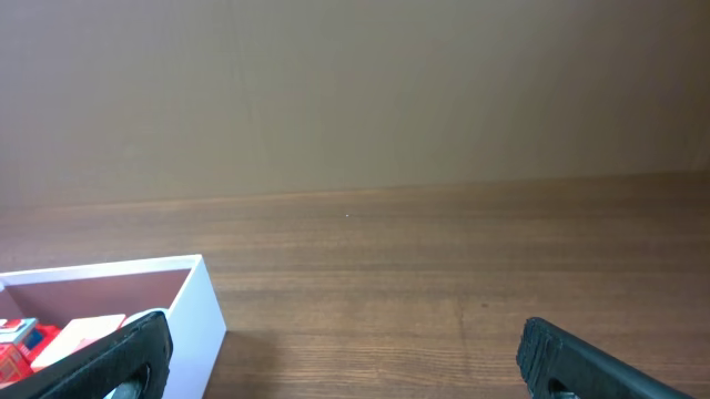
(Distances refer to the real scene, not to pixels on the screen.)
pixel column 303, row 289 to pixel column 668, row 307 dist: 14.0 in
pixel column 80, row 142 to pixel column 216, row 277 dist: 16.9 in
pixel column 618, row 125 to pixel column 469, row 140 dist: 8.9 in
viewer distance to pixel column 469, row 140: 22.9 in
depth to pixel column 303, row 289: 15.9 in
